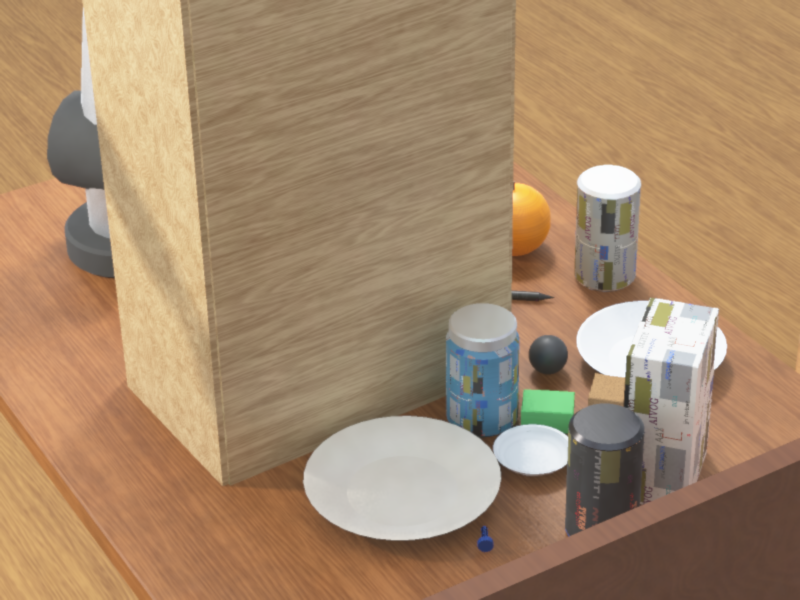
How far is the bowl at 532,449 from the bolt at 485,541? approx 0.5 ft
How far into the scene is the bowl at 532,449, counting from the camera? Around 6.2 ft.
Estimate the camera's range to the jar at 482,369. 6.1 ft.
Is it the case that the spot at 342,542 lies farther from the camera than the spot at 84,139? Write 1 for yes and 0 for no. 0
